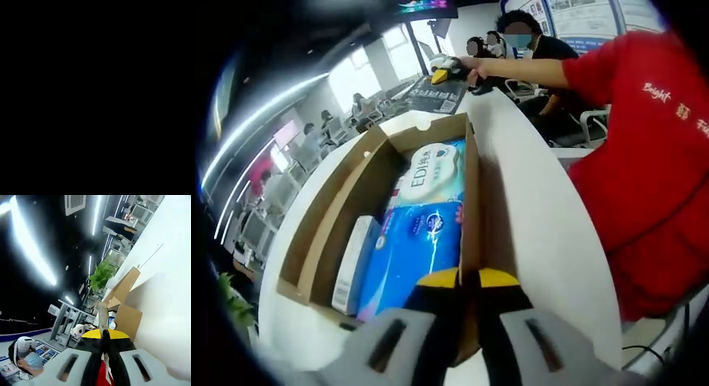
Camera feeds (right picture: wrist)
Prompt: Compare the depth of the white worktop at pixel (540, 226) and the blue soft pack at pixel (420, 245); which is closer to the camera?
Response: The blue soft pack is closer.

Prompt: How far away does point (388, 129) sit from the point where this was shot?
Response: I'd say 67.2 cm.

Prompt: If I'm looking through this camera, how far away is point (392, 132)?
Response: Around 60.4 cm.

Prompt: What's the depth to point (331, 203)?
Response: The camera is 26.9 cm from point (331, 203).

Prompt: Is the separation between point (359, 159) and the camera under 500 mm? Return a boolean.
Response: true

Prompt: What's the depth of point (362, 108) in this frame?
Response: That's 280.1 cm.

